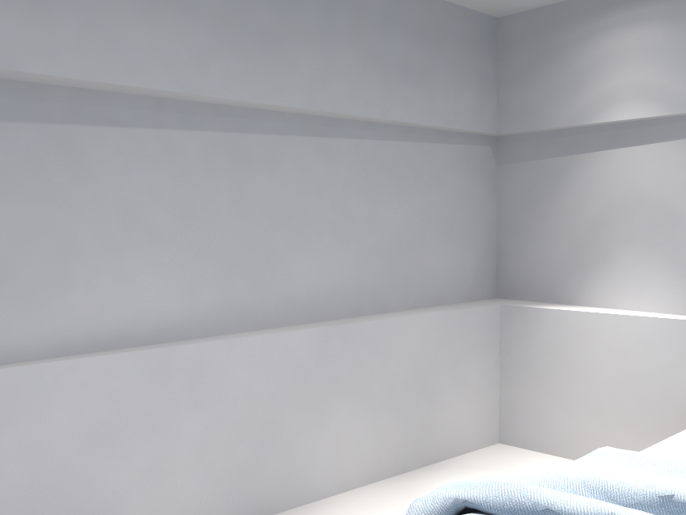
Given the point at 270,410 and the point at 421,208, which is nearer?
the point at 270,410

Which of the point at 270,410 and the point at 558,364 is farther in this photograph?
the point at 558,364

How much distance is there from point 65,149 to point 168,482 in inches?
59.1

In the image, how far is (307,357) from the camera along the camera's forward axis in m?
3.54

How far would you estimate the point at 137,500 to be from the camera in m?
2.98

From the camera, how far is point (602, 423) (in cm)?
410

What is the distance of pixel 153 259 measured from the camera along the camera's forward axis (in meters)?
3.10

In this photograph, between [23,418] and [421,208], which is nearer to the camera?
[23,418]

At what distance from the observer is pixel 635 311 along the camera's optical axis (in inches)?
162

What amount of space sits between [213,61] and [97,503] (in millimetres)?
1956

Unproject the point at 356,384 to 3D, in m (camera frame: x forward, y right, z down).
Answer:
(3.75, 0.07, 0.68)

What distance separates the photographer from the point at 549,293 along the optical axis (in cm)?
454

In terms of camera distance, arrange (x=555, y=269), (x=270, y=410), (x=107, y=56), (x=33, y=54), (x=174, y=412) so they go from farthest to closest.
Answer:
(x=555, y=269) → (x=270, y=410) → (x=174, y=412) → (x=107, y=56) → (x=33, y=54)

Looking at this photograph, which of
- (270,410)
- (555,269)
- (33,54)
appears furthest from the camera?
(555,269)

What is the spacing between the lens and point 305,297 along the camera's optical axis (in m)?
3.70

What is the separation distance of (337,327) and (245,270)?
23.0 inches

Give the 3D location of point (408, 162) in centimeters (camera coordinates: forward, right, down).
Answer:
(420, 39, -57)

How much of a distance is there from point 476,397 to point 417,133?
1.67 m

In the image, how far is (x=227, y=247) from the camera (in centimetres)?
336

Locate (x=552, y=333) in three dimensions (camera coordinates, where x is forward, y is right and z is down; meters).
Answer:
(4.27, 1.26, 0.46)

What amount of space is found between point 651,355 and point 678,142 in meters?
1.18

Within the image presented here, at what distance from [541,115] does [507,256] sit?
3.14ft

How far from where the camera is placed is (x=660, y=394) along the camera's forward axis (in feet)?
12.7
